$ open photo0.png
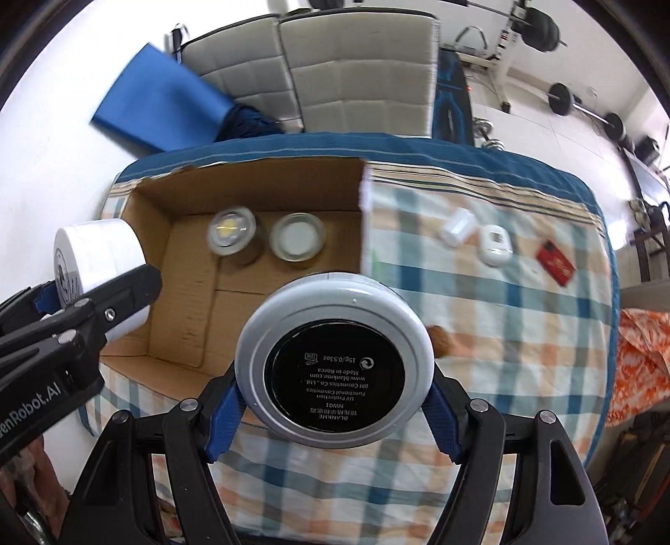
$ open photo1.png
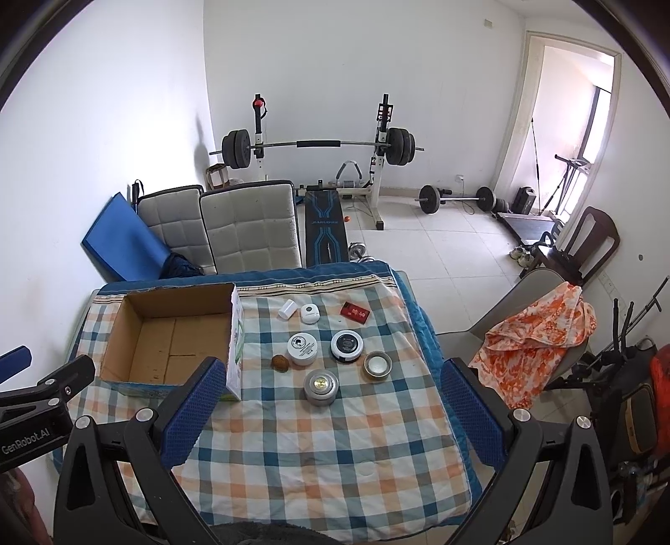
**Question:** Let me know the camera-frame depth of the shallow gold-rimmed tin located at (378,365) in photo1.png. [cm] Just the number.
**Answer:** 54.7

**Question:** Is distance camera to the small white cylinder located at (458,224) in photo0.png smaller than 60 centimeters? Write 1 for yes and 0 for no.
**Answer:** 1

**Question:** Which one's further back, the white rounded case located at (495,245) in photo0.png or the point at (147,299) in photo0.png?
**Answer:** white rounded case located at (495,245) in photo0.png

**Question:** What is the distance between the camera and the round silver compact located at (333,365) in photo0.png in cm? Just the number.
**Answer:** 8.3

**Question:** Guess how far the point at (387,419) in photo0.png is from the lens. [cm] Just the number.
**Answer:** 8.6

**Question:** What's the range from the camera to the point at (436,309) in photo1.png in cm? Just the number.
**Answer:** 159.4

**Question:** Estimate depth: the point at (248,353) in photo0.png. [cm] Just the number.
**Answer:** 8.3

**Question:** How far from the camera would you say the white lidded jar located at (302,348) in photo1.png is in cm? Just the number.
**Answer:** 55.6

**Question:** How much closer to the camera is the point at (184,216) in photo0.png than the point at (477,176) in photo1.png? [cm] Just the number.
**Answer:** 203.6

